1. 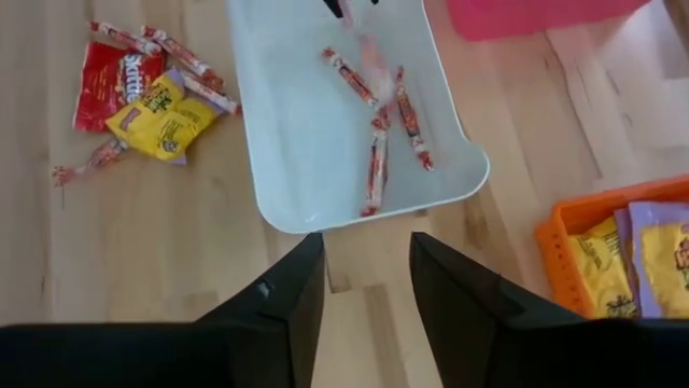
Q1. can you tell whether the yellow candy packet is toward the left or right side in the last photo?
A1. left

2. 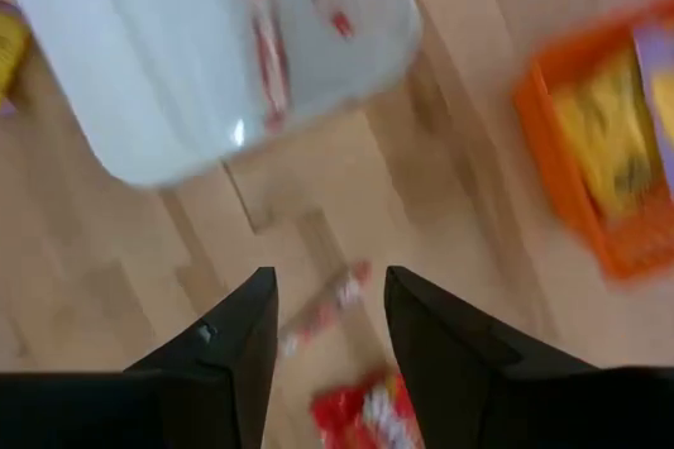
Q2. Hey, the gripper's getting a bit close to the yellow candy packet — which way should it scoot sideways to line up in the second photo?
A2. right

